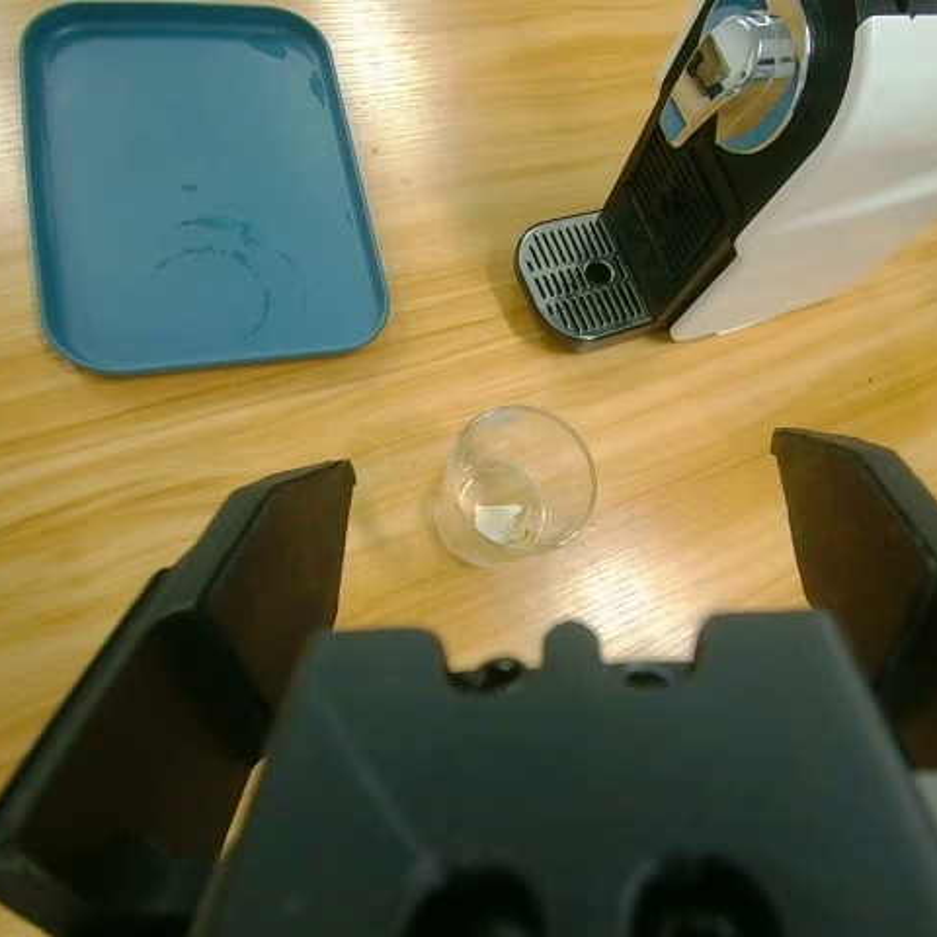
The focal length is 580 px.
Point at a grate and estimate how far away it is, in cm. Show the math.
Position in the image: (572, 272)
Edges: (552, 221), (602, 337)
Apparent span = sqrt((602 - 552)**2 + (337 - 221)**2) = 126 px
Actual span ~ 8.2 cm
Distance = focal length * actual span / apparent span = 580 * 8.2 / 126 = 37.7 cm
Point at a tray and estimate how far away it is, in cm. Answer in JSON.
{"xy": [203, 235], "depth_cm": 32.6}
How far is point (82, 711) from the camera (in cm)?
6.0
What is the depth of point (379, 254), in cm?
34.5
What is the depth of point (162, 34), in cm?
34.3
